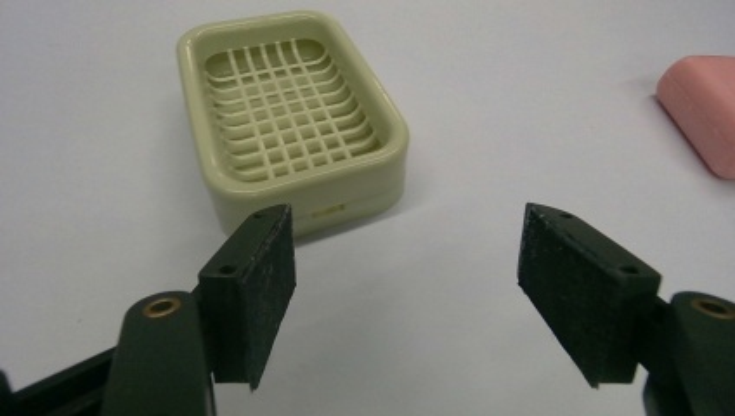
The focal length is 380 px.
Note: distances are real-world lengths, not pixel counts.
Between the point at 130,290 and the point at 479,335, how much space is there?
134 millimetres

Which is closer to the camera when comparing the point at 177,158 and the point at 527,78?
the point at 177,158

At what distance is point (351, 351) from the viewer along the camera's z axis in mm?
136

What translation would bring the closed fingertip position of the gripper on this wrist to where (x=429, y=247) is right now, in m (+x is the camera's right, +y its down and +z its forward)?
(0.017, 0.009, 0.049)

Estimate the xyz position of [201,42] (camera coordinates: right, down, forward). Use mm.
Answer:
(-85, -85, 192)

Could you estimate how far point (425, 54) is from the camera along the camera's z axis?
0.811 feet

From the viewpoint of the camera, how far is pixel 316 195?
5.78 inches

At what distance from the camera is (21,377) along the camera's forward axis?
0.408 ft

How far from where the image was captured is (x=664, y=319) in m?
0.07

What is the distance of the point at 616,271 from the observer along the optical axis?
0.226 feet

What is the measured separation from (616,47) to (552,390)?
0.824ft

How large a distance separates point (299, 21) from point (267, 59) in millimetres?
27

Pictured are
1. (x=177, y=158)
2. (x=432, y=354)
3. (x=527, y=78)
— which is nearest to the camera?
(x=432, y=354)

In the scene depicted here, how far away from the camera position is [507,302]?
0.491ft

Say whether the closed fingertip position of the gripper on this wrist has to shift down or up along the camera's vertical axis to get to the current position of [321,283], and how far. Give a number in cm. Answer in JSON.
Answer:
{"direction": "down", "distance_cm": 2.2}

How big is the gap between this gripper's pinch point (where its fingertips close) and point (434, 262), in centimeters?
5.1

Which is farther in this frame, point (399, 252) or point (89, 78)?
point (89, 78)

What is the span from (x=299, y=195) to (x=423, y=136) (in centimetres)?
8.8

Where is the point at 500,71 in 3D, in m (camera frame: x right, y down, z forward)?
(0.085, -0.088, 0.241)

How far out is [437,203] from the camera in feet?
0.58

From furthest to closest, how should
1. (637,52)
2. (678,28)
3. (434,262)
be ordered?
(678,28) → (637,52) → (434,262)

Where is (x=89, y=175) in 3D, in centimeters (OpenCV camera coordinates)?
(-13.0, -1.5, 17.4)

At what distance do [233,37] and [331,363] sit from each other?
17.1 centimetres

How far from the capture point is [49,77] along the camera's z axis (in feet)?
0.70

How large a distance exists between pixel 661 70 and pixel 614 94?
0.170ft

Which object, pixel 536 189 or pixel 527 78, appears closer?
pixel 536 189

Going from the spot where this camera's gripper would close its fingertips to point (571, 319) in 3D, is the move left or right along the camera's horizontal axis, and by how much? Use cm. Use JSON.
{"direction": "right", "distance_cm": 3.4}
